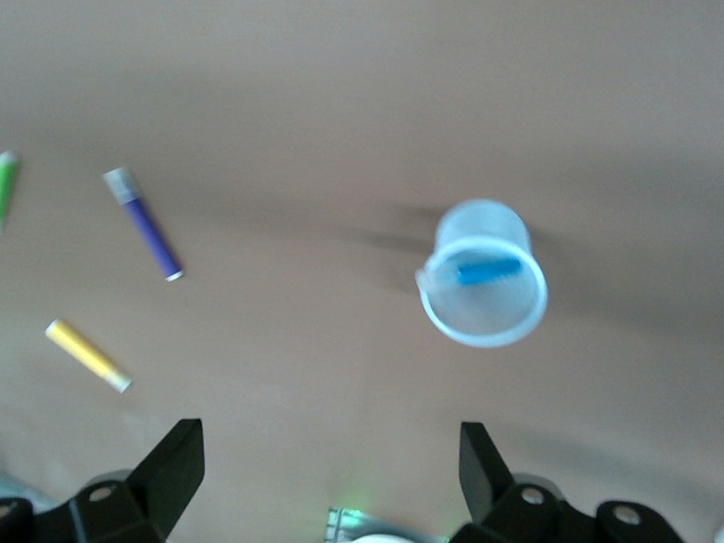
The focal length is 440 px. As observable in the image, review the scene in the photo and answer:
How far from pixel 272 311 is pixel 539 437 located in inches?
13.15

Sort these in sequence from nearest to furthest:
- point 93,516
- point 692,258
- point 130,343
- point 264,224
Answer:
1. point 93,516
2. point 692,258
3. point 264,224
4. point 130,343

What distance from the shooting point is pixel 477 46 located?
0.335 metres

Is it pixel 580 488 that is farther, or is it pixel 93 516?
pixel 580 488

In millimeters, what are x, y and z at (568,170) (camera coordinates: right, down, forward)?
(168, -85, 360)

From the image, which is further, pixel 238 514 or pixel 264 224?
pixel 238 514

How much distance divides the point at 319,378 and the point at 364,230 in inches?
8.08

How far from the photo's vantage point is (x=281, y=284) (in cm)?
48.1

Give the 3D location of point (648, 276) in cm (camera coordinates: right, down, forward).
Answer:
(25.0, 0.3, 38.2)

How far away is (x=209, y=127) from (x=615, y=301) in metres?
0.415

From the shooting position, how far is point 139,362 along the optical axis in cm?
59.7

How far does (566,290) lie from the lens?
40.6 cm

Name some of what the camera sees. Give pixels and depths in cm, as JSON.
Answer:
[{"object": "sky-blue marker", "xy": [488, 272], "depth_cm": 39.8}, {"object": "purple pen", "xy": [143, 223], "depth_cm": 47.6}]

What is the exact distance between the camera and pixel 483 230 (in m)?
0.325

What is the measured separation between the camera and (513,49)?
33.1cm

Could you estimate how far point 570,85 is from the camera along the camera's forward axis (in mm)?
332

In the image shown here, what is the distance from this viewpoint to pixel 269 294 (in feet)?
1.611
